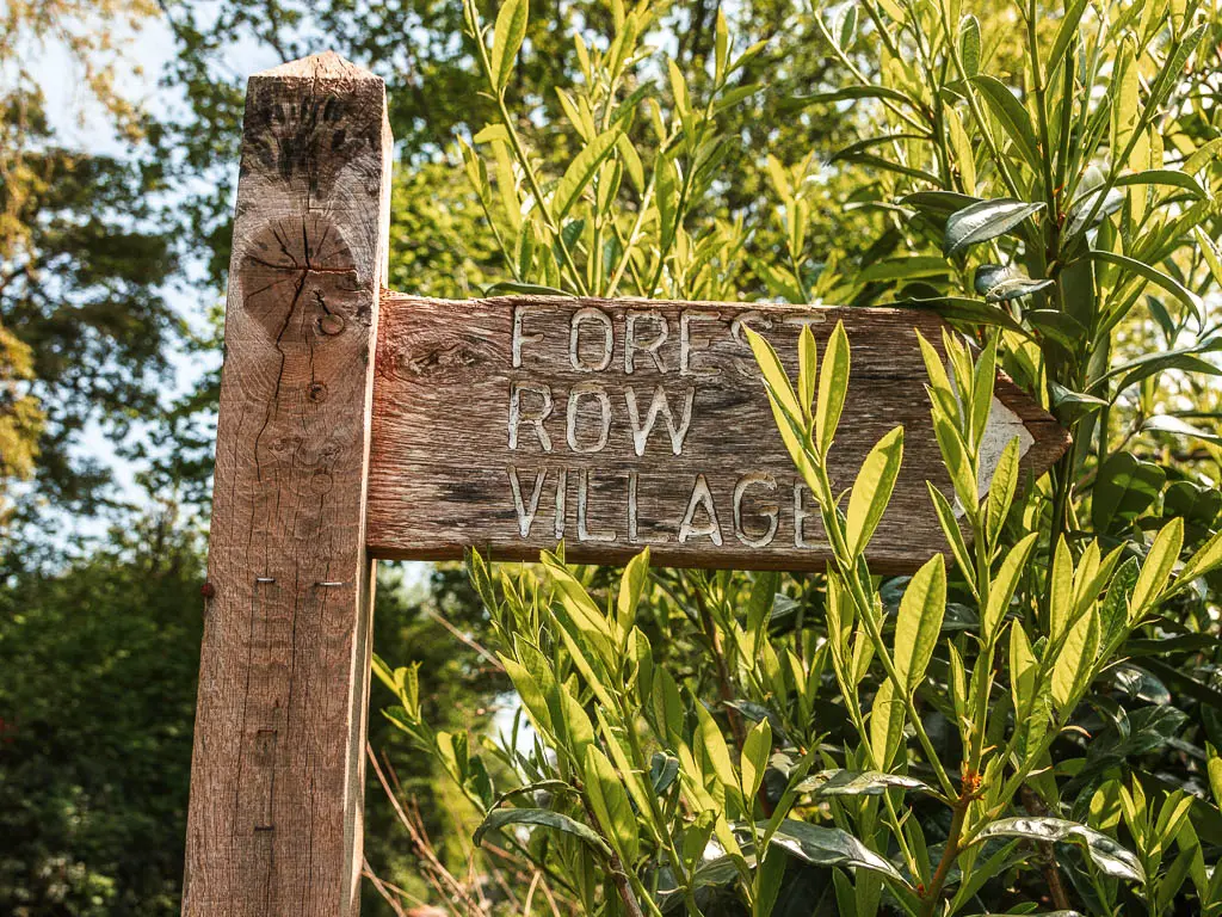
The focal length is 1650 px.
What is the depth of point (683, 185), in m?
1.45
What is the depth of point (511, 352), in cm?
123.0
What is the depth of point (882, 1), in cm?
132.1
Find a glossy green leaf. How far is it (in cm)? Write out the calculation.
Position in the image: (1071, 835)
Edge pixels: (985, 825), (1140, 863)
Apparent size = √((1140 − 985)² + (863 − 825)²) = 160 px
Real size ≈ 9.6 cm
Depth = focal length × real size ÷ apparent size = 1650 × 9.6 ÷ 160 = 99.0 cm
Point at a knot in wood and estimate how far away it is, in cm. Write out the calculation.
Position in the image: (300, 278)
Edge pixels: (266, 222), (333, 334)
Apparent size = √((333 − 266)² + (334 − 222)²) = 131 px
Real size ≈ 9.3 cm
Depth = focal length × real size ÷ apparent size = 1650 × 9.3 ÷ 131 = 117.1 cm
